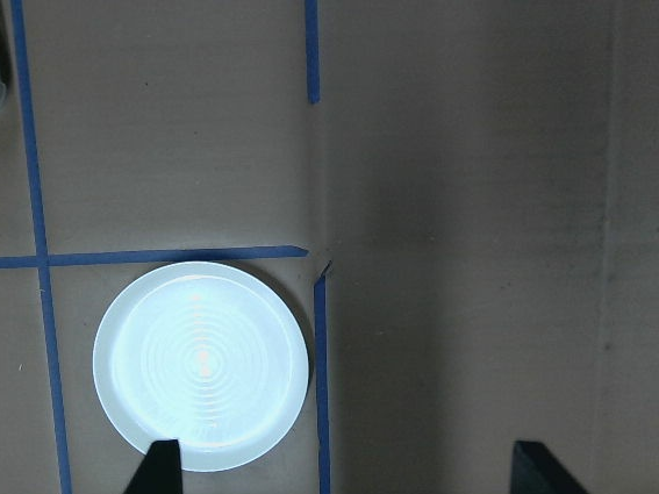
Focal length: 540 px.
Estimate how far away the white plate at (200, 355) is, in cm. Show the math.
True size ~ 18.3 cm
Opposite edges: (101, 324), (301, 406)
Apparent size = sqrt((301 - 101)**2 + (406 - 324)**2) = 216 px
Depth = focal length * true size / apparent size = 540 * 18.3 / 216 = 45.8 cm
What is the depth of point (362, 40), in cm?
42.3
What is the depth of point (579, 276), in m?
0.441
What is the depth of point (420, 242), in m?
0.444
